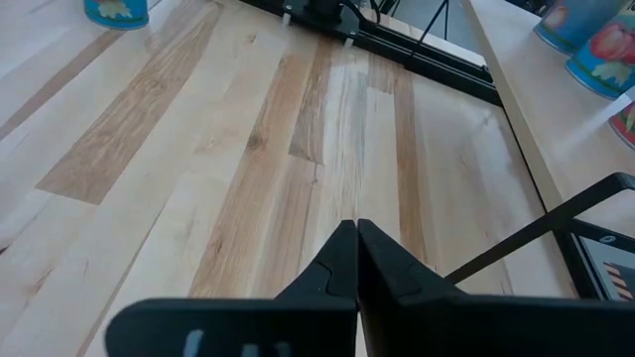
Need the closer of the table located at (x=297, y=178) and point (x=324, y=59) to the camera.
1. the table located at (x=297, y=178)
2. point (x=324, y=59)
1. the table located at (x=297, y=178)
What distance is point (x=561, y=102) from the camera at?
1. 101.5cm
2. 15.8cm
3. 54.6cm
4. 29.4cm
4. 29.4cm
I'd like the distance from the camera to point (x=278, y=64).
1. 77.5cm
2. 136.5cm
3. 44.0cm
3. 44.0cm
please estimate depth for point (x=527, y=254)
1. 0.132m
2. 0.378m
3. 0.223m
2. 0.378m
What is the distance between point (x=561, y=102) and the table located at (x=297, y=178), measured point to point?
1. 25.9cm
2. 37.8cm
1. 25.9cm
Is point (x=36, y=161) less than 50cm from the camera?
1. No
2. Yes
2. Yes
